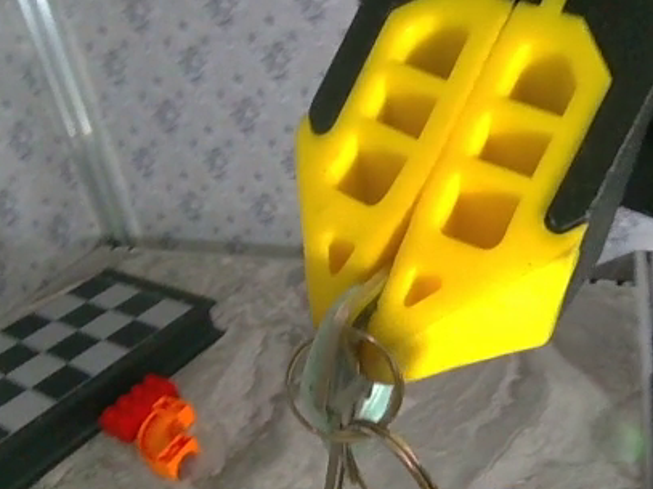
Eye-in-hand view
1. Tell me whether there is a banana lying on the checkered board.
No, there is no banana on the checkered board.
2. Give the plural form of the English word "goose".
The plural of "goose" is "geese".
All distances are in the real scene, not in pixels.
3. How far from the spot at (287, 464) is the spot at (119, 279)?
0.338 meters.
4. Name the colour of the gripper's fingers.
Bright yellow
5. Depth check: is the orange block near (150, 428) in front of the key near (342, 351) from the camera's point of view?
No.
6. In the actual world, the key near (342, 351) is how far from the orange block near (150, 428)?
0.499 meters.
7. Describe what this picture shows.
A yellow gripper holds a bunch of keys on metal rings above a marbled grey surface, with a checkered board and small red and orange plastic pieces to the left and patterned wallpaper behind.
